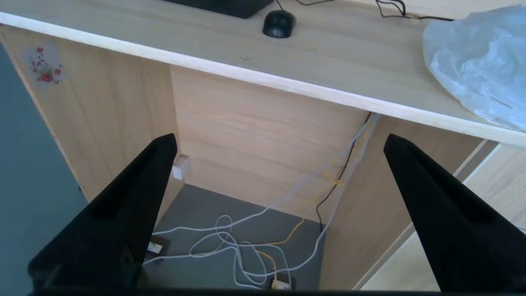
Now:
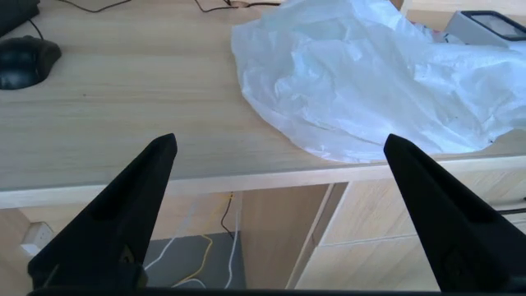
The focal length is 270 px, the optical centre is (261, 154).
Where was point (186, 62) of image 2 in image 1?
[377, 45]
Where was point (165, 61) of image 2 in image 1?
[362, 42]
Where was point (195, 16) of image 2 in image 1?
[376, 18]
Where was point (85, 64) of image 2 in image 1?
[310, 34]
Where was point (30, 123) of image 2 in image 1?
[293, 56]
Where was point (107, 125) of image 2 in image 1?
[336, 67]
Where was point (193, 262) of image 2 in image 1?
[280, 234]
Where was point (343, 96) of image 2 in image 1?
[520, 80]
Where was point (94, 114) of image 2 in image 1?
[326, 60]
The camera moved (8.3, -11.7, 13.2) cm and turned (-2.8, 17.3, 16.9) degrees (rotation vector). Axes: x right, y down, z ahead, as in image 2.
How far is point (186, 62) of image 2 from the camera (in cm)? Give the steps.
Match in image 1: (377, 45)
Lens distortion: small
With the camera's turn undone = (377, 45) rotated by (2.8, -17.3, -16.9) degrees = (256, 20)
Parallax in x = 256 - 186 = 70 px
Pixels from centre = 256 - 261 = -5 px
Depth = (focal length · move right - pixels from centre · move ahead) / parallax = (270 · 8.3 - (-5) · 13.2) / 70 = (2241 - (-66)) / 70 = 2307 / 70 = 33.0 cm
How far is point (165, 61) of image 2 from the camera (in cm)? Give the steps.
Match in image 1: (362, 42)
Lens distortion: small
With the camera's turn undone = (362, 42) rotated by (2.8, -17.3, -16.9) degrees = (241, 19)
Parallax in x = 241 - 165 = 76 px
Pixels from centre = 241 - 261 = -20 px
Depth = (focal length · move right - pixels from centre · move ahead) / parallax = (270 · 8.3 - (-20) · 13.2) / 76 = (2241 - (-264)) / 76 = 2505 / 76 = 33.0 cm
